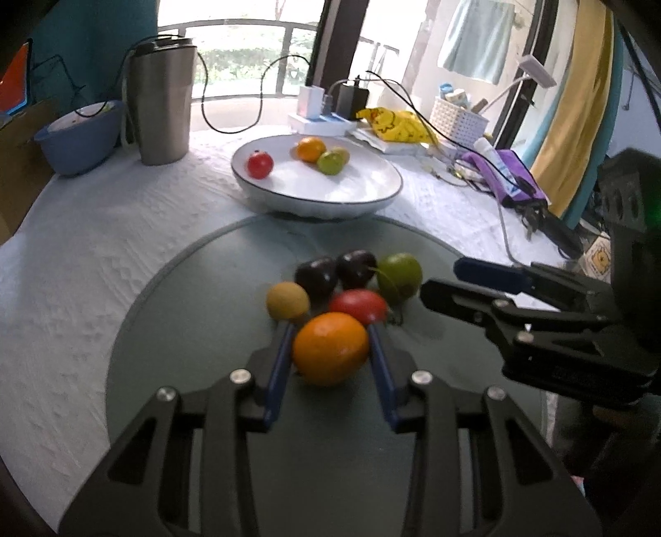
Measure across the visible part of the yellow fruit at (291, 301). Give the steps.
Actual size ≈ 2.4 cm
Opposite edges: (265, 301), (309, 301)
Size in pixels = 309 − 265 = 44 px
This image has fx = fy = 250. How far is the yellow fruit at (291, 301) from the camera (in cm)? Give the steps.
Depth = focal length × actual size / size in pixels = 250 × 2.4 / 44 = 13.6 cm
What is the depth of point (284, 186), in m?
0.241
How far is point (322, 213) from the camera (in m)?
0.195
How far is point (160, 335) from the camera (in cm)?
12.0
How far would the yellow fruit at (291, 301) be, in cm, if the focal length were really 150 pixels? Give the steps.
Depth = focal length × actual size / size in pixels = 150 × 2.4 / 44 = 8.2 cm
